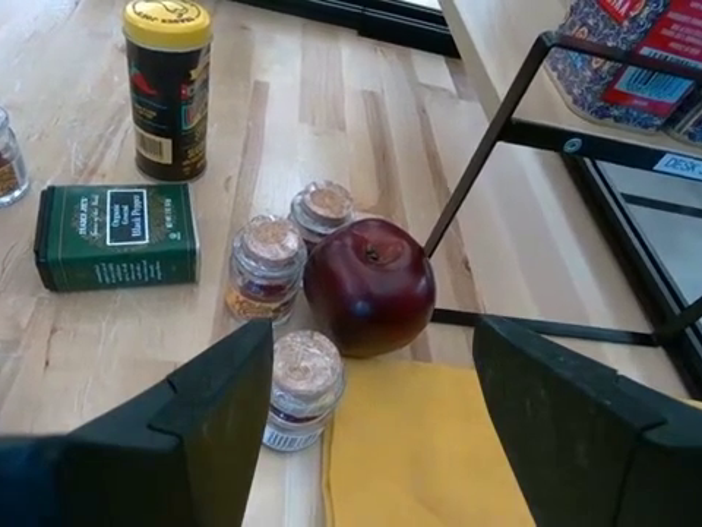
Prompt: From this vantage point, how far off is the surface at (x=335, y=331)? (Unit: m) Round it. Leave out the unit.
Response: 0.24

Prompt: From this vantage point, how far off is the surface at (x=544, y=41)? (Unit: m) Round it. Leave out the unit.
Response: 0.18

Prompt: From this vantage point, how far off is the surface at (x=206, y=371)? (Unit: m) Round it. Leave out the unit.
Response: 0.08

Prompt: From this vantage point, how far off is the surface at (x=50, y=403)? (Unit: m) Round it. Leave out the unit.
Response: 0.22

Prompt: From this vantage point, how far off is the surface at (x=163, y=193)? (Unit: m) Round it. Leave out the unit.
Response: 0.27

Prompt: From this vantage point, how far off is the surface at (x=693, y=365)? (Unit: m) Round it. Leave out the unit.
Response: 0.32

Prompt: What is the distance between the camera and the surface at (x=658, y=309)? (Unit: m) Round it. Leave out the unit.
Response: 0.36

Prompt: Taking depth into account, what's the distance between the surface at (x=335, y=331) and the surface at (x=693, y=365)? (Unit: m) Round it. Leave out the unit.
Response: 0.25

